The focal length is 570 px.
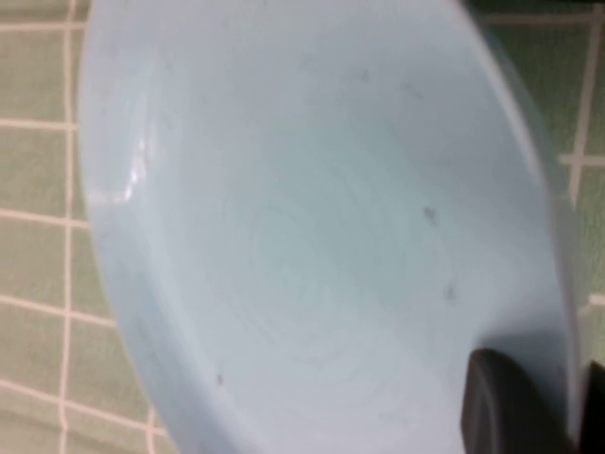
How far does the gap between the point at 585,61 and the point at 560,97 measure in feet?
0.045

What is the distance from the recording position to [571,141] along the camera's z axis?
19.3 cm

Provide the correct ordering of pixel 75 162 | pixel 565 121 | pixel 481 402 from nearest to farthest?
pixel 481 402 < pixel 565 121 < pixel 75 162

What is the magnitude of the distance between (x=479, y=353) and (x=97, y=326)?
0.214 m

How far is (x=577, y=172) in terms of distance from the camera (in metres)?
0.194

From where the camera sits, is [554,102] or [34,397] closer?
[554,102]

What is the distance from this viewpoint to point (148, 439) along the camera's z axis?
0.278m

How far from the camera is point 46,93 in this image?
272mm

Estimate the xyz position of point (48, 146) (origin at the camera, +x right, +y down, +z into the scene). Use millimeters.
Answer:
(-118, -42, 276)

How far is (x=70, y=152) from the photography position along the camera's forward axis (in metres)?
0.271

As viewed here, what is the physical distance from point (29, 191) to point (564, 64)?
241 mm

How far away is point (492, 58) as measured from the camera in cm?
19.1

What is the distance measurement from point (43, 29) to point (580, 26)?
227mm

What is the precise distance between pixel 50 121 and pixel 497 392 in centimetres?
24.7

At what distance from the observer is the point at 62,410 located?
11.69 inches

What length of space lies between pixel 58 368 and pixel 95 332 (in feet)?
0.112

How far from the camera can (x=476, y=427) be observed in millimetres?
104

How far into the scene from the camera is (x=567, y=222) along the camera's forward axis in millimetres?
188

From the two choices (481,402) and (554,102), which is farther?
(554,102)

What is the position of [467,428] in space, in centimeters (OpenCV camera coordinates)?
(3.4, 3.8, 11.3)

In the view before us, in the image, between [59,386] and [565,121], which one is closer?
[565,121]

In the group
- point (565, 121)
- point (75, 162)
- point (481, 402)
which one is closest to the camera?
point (481, 402)

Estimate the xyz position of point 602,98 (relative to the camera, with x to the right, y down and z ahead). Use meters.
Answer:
(0.101, -0.044, 0.189)
